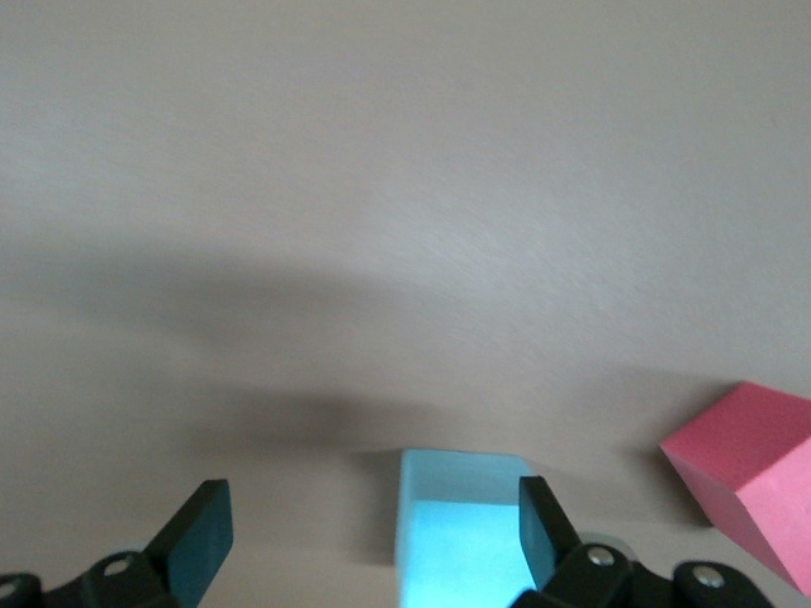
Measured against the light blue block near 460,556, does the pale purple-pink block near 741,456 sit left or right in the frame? right
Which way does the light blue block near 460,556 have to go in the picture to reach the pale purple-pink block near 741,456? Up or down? up
